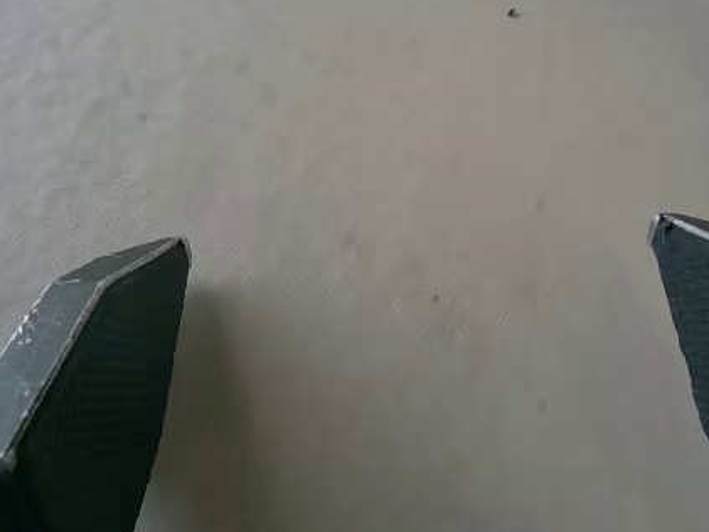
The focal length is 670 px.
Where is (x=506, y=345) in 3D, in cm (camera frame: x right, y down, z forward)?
(2.4, 1.3, 10.7)

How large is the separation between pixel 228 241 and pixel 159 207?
0.014 m

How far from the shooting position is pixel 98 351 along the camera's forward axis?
71 millimetres

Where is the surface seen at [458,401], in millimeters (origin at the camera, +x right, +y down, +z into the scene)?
(16, 20, 102)

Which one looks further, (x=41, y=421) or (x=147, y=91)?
(x=147, y=91)

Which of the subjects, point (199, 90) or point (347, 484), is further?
point (199, 90)

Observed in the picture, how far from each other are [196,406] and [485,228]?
0.188 ft

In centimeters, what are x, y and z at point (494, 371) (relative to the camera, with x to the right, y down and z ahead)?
(2.2, 1.6, 10.5)

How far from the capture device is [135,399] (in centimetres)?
7.9

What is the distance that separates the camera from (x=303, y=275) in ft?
0.365

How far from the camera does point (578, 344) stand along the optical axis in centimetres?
10.7

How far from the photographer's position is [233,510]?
3.54 inches

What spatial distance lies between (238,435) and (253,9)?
0.304ft

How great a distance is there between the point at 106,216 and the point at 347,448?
0.181ft

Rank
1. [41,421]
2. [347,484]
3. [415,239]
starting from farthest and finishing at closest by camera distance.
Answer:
[415,239], [347,484], [41,421]

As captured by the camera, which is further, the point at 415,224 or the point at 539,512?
the point at 415,224

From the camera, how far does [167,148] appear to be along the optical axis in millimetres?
120

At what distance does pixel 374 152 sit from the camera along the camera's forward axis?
0.125 meters

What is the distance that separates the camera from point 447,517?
0.093 meters

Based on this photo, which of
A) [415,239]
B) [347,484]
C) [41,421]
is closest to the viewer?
[41,421]

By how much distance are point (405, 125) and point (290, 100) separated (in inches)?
0.91

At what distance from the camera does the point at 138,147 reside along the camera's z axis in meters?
0.119

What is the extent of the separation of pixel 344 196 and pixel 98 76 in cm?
5.4
